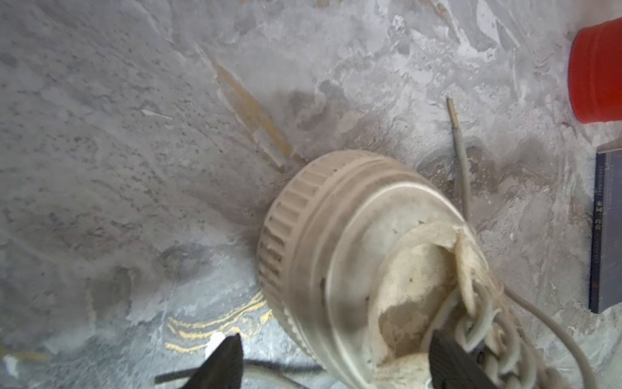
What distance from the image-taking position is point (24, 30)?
0.311 ft

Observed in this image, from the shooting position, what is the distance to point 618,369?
40.4 cm

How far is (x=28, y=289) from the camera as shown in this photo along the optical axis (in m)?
0.10

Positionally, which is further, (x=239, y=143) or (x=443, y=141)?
(x=443, y=141)

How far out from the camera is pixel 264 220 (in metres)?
0.13

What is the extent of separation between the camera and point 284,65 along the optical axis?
13.1cm

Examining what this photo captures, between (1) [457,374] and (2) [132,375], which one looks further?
(2) [132,375]

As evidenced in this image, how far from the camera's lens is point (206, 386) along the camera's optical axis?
0.244 ft

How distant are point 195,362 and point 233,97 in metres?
0.10

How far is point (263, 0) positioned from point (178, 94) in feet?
0.17

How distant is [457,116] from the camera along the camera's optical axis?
7.33 inches

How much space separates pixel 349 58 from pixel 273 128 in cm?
5.4

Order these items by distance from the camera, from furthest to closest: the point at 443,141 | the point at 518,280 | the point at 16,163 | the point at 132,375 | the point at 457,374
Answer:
the point at 518,280 > the point at 443,141 > the point at 132,375 > the point at 16,163 > the point at 457,374

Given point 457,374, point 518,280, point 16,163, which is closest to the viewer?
point 457,374

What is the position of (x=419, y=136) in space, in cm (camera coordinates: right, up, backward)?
(6.8, 3.4, -17.2)

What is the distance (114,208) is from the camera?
11.0 cm

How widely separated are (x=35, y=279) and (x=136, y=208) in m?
0.03

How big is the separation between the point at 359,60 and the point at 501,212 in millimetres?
170

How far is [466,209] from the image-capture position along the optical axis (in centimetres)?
19.6

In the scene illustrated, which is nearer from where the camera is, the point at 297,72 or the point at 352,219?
the point at 352,219

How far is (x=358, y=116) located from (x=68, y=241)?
0.13 meters

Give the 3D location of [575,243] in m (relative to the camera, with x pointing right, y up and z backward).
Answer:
(0.292, -0.050, -0.292)

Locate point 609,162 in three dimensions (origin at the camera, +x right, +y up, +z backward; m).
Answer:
(0.339, 0.034, -0.294)
